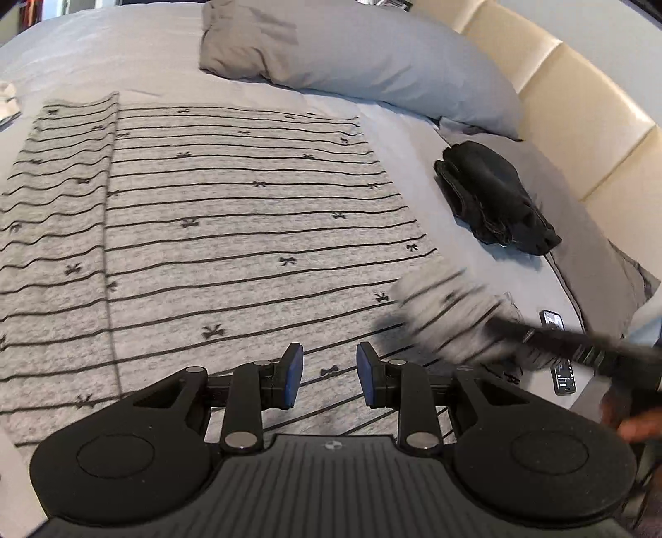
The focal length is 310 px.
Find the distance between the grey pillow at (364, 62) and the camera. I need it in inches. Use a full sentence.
In camera coordinates, the grey pillow at (364, 62) has a depth of 22.3 in.
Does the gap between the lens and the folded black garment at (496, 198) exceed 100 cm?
No.
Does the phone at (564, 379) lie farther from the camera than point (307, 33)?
No.
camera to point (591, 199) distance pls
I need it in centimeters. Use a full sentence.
In camera coordinates, point (591, 199) has a depth of 72.2 cm.
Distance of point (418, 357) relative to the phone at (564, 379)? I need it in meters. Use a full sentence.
Going straight from the phone at (564, 379) to point (418, 357) covers 0.327 m.
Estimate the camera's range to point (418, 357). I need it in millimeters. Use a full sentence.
Seen from the camera, point (418, 357) lies at a depth of 308 mm.
